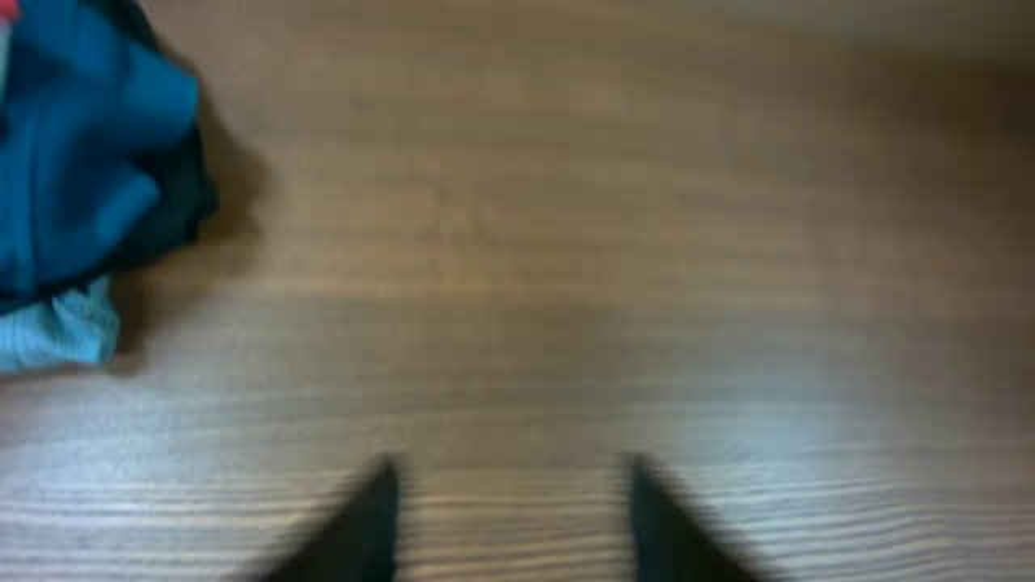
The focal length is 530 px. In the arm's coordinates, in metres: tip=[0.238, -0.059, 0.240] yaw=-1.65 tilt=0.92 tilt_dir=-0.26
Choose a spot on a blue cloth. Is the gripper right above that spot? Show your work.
Blue cloth: pixel (99, 99)
Spot straight below the gripper: (420, 521)
Gap right in the image ≈ -0.192 m
Gap up in the image ≈ 0.198 m
Image right, in the arm's axes = (cos(yaw), sin(yaw)) = (cos(-1.65), sin(-1.65)) = (-0.079, -0.997)
Image up, in the arm's axes = (-sin(yaw), cos(yaw)) = (0.997, -0.079)
Move = gap right × image right + gap up × image up = -0.192 × (-0.079, -0.997) + 0.198 × (0.997, -0.079) = (0.213, 0.176) m
New position = tip + move = (0.238, -0.059) + (0.213, 0.176) = (0.451, 0.117) m
Length of the move = √(0.213² + 0.176²) = 0.276 m
Lined up (within 0.02 m)? 0.276 ≥ 0.02, so no
